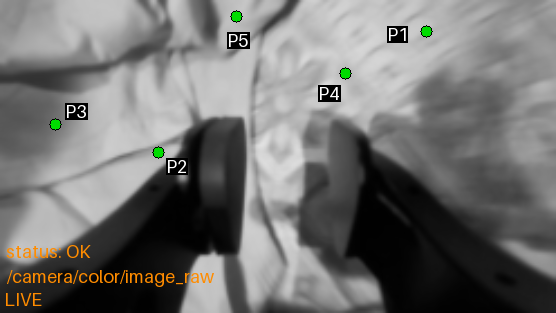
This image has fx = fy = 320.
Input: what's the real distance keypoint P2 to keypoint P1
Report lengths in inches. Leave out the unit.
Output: 7.3
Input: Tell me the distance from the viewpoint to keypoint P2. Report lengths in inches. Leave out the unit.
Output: 8.5
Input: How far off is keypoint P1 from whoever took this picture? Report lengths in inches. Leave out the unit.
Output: 7.4
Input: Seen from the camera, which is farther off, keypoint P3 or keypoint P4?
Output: keypoint P3
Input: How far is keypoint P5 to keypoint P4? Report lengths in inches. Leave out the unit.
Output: 3.0
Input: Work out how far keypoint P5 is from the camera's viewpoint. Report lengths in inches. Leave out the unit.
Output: 7.8
